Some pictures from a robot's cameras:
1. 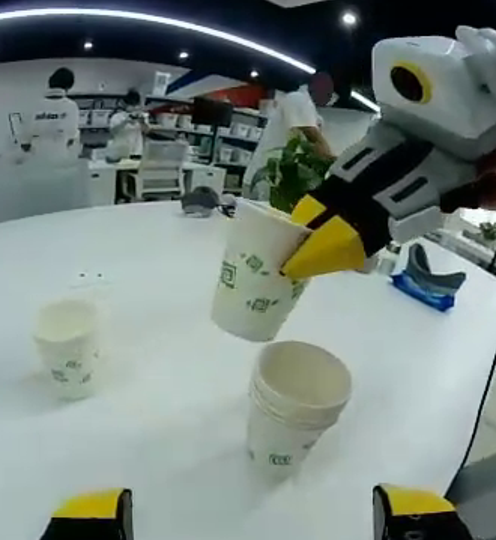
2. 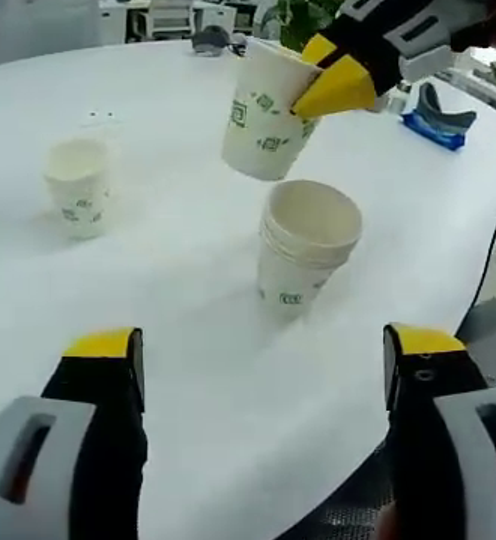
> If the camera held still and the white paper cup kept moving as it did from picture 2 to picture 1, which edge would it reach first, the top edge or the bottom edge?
The bottom edge.
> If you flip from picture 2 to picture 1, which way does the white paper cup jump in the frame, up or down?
Down.
